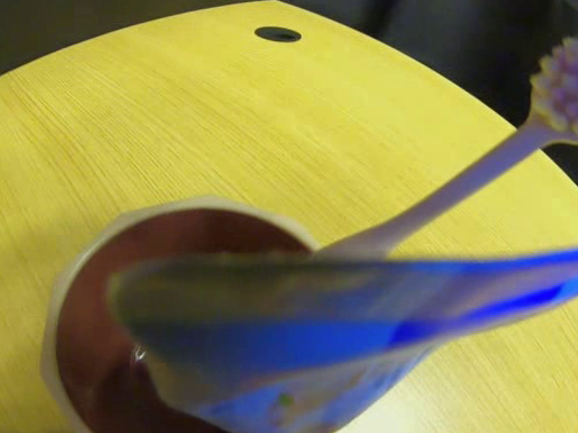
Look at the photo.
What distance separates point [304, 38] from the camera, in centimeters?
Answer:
Roughly 40.8 cm.
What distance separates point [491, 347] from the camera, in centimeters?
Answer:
Roughly 20.8 cm.
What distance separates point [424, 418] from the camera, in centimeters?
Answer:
Roughly 16.8 cm.
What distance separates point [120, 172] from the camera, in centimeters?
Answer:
Roughly 22.9 cm.
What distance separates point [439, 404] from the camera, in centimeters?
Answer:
Roughly 17.5 cm.
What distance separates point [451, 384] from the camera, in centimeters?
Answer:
Roughly 18.5 cm.
